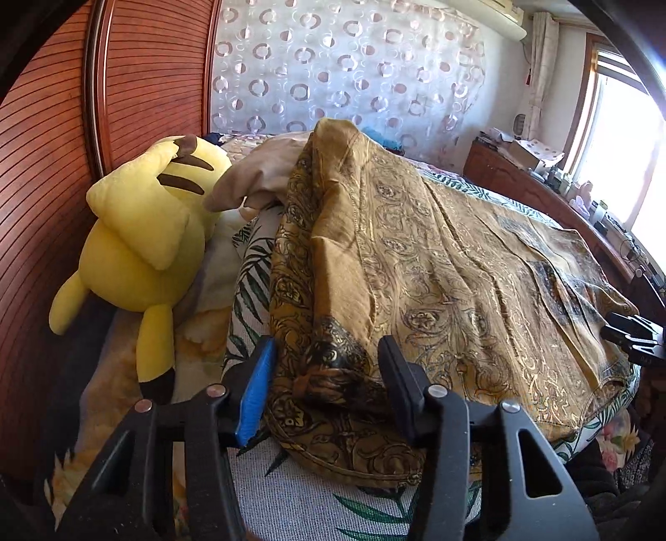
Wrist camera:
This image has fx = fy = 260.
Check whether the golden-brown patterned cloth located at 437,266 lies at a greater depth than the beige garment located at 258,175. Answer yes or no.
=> No
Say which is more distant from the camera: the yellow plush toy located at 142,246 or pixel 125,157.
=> Comparing the yellow plush toy located at 142,246 with pixel 125,157, the object at greater depth is pixel 125,157.
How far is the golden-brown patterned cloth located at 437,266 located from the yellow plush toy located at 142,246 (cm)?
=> The estimated distance from the yellow plush toy located at 142,246 to the golden-brown patterned cloth located at 437,266 is 33 centimetres.
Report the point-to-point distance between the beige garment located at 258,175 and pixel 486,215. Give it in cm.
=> The segment joining the beige garment located at 258,175 and pixel 486,215 has a length of 30 centimetres.
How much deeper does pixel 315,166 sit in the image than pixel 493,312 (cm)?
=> Taking pixel 493,312 as the reference, pixel 315,166 is farther away by 5 centimetres.
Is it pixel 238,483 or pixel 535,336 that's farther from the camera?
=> Of pixel 238,483 and pixel 535,336, the more remote from the camera is pixel 535,336.
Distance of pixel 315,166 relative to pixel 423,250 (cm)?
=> A straight line from pixel 423,250 to pixel 315,166 would be 11 centimetres long.
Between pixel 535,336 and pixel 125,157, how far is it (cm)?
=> The distance from pixel 125,157 to pixel 535,336 is 82 centimetres.
